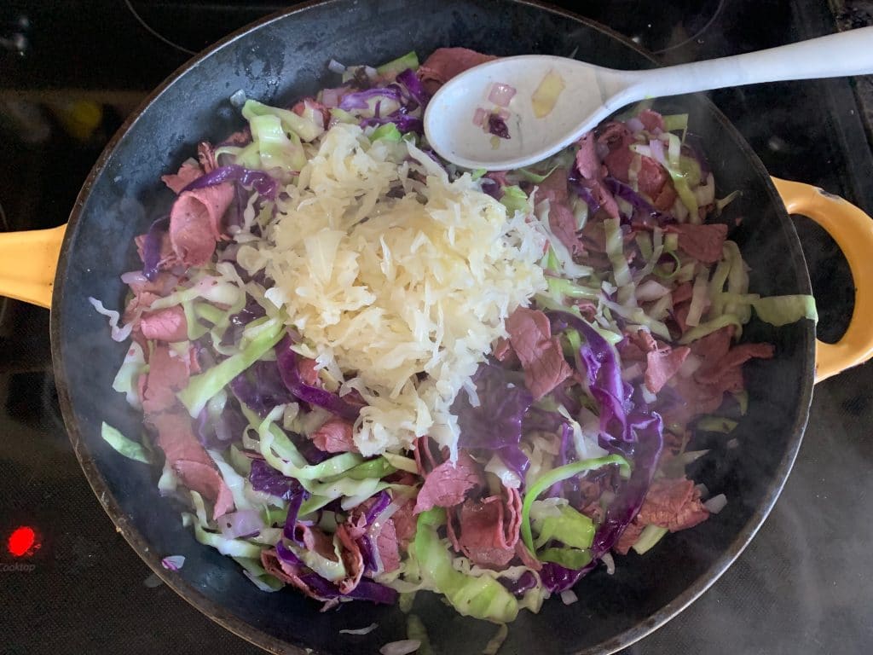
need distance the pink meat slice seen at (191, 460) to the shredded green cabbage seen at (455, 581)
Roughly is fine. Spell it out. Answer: Twelve centimetres
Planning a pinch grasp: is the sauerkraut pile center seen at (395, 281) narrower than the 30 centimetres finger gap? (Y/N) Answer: Y
